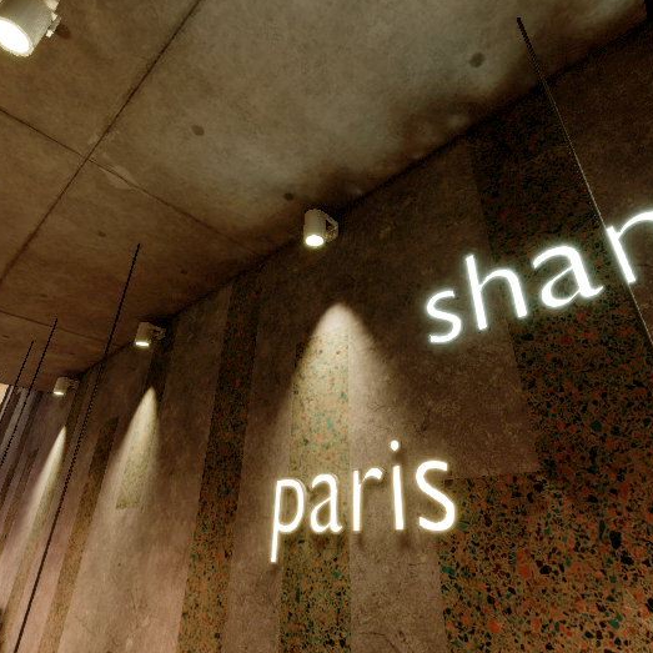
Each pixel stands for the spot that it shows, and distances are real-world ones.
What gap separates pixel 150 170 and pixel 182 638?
3.12 m

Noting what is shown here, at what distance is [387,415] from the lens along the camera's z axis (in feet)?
7.11

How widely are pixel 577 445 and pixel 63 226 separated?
3846 mm

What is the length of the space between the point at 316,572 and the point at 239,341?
76.0 inches

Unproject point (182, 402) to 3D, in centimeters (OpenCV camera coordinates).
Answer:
(-134, 71, 385)

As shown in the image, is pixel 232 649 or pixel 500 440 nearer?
pixel 500 440

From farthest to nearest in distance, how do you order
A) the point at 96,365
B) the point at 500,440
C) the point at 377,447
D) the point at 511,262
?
the point at 96,365 → the point at 377,447 → the point at 511,262 → the point at 500,440

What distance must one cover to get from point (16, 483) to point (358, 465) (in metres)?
7.17

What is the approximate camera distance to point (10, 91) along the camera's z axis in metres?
2.33

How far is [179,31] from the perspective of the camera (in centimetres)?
200

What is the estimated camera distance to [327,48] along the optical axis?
203 centimetres

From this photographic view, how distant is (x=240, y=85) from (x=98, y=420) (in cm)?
463

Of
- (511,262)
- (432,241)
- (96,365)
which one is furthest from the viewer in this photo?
(96,365)

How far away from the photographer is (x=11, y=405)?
9489mm

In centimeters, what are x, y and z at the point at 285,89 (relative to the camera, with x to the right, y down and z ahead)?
(-23, -135, 224)

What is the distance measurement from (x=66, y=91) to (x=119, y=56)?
17.2 inches

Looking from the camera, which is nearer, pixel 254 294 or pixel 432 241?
pixel 432 241

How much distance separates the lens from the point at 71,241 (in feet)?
11.6

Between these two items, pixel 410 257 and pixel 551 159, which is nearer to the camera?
pixel 551 159

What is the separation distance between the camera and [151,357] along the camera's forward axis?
4.77 metres

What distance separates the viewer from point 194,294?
428 cm

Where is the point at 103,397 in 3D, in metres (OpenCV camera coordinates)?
(-2.91, 0.93, 5.44)

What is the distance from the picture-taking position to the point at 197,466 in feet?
10.8
